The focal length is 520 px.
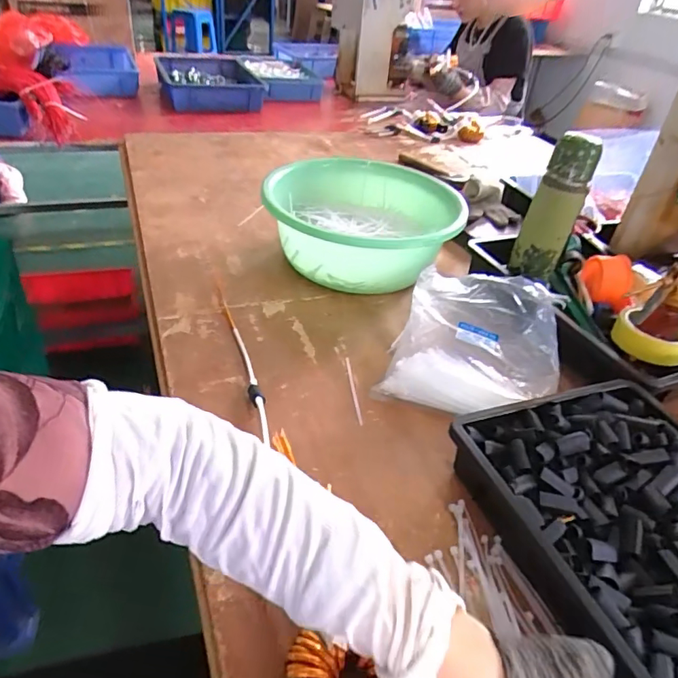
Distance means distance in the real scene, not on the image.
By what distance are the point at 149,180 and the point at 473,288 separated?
72.0 cm

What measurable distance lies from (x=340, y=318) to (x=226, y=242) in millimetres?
272

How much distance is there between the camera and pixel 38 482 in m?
0.235

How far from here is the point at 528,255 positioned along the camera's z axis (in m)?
0.770

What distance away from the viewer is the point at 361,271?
0.735 meters

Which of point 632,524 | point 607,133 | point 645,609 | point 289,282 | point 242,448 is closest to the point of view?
point 242,448

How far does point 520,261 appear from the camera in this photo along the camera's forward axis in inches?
30.85

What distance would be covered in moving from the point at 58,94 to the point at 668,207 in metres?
1.322

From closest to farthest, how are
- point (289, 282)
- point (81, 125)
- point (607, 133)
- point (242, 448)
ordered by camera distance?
point (242, 448), point (289, 282), point (607, 133), point (81, 125)

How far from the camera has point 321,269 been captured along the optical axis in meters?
0.755

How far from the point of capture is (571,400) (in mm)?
552

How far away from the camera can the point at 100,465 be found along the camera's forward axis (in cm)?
26.1

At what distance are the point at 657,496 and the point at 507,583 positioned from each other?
164 millimetres

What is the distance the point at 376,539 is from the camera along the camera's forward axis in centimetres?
30.5

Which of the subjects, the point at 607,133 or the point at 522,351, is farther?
the point at 607,133

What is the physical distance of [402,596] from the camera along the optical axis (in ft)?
0.946

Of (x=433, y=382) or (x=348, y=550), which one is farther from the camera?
(x=433, y=382)

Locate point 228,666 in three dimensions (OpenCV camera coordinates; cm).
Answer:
(-7.9, 23.5, 37.2)

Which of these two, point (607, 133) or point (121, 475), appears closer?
point (121, 475)

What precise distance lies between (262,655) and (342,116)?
1.507m

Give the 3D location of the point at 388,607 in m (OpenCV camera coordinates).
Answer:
(0.027, 0.145, 0.281)

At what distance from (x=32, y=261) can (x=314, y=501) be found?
2.300 metres

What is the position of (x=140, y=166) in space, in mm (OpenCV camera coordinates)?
(-422, -368, 1102)
